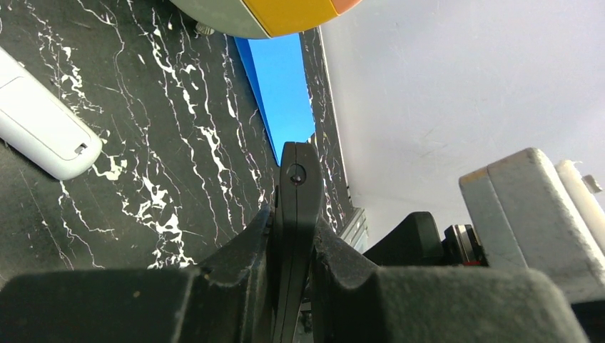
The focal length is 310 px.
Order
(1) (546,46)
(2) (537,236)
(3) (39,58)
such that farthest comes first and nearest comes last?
(1) (546,46), (3) (39,58), (2) (537,236)

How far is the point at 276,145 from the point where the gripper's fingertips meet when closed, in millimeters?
360

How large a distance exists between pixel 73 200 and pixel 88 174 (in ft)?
0.08

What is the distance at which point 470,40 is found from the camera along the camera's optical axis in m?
0.60

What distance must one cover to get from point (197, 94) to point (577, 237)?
0.37 meters

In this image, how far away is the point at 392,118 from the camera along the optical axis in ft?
2.41

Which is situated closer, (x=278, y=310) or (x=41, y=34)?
(x=278, y=310)

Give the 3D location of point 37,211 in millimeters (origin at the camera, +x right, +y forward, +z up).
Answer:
(-196, 230, -28)

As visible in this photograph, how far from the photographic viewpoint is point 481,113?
63.9cm

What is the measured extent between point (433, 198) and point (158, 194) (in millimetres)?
646

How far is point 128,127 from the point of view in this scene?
11.58 inches

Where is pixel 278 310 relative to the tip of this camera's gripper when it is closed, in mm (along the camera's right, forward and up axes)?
(-4, -36, -32)

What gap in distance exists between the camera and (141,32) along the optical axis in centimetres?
31.0

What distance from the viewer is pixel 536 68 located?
1.869 feet

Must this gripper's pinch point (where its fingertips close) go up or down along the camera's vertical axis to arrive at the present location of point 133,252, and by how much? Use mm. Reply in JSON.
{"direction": "down", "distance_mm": 57}

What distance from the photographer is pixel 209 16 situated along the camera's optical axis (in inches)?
12.65

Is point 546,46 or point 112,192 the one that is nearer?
point 112,192

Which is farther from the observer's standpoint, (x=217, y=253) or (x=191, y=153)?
(x=191, y=153)

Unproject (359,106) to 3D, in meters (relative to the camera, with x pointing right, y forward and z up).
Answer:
(0.154, 0.764, 0.169)

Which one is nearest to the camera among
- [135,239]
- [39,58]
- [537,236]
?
[537,236]

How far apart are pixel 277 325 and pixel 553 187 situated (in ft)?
0.33

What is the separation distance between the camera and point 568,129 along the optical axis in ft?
1.90

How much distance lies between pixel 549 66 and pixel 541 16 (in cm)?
8.9

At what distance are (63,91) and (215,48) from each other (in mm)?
198

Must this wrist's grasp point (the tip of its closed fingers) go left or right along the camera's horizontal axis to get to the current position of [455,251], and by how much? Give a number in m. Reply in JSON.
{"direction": "right", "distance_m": 0.074}

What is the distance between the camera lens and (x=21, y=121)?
0.21 metres

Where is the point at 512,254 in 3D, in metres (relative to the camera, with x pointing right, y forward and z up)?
(0.058, 0.082, -0.021)
